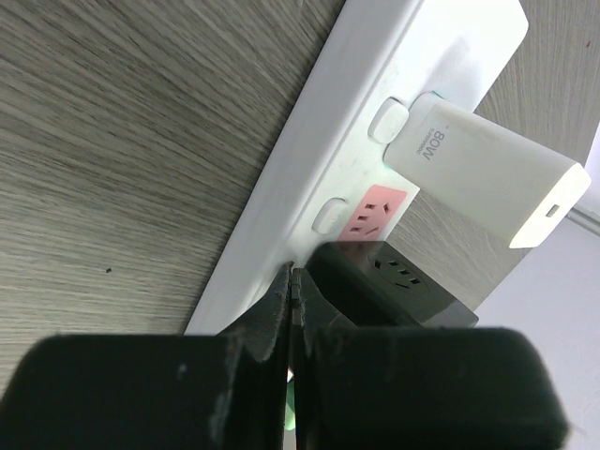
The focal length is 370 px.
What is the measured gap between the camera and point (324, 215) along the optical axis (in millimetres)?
145

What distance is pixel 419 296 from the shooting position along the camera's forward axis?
6.12 inches

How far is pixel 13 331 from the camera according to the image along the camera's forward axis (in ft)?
0.409

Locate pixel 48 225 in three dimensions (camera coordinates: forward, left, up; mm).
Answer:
(110, 76, 1)

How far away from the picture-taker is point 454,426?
30 millimetres

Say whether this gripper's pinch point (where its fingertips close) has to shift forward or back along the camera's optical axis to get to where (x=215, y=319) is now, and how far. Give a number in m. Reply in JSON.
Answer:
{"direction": "forward", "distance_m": 0.020}

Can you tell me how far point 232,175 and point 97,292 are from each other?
6.7 cm

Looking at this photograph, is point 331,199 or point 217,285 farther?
point 217,285

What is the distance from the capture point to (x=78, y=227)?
0.116 meters

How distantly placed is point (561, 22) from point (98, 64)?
274 millimetres

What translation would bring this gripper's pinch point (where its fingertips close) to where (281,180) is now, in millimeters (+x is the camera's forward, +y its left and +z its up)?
(-8, 4, 36)

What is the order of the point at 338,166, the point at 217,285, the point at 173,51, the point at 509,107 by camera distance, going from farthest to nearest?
the point at 509,107, the point at 217,285, the point at 338,166, the point at 173,51

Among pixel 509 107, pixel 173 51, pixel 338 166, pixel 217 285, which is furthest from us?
pixel 509 107

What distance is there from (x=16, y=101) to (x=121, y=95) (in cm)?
2.4

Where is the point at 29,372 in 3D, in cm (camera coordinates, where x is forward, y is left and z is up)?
(3.2, 2.4, -1.3)

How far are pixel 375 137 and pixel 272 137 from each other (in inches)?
1.56

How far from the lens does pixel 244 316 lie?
9.2cm

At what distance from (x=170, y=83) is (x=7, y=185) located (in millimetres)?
51

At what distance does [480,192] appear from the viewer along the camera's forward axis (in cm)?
12.3

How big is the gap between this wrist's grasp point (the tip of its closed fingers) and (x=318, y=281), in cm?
1.6

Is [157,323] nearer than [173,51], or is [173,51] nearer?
[173,51]

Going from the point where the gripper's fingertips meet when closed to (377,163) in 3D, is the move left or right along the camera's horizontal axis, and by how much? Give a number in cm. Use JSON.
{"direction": "right", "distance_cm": 3.4}

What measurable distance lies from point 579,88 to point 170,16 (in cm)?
38.0

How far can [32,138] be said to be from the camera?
94 mm

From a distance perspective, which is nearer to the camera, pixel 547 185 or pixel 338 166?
pixel 547 185

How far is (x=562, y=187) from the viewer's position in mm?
113

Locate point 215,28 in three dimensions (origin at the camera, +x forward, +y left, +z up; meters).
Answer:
(0.105, 0.025, 0.057)
